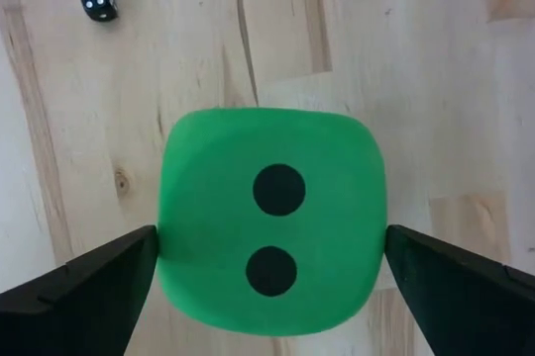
[request] What two moves in the plane at right angles to the fingers would put the TCP in line with the green die near (273, 217)? Report lengths in cm.
[reply] Shift 0.1 cm left and 0.9 cm up.
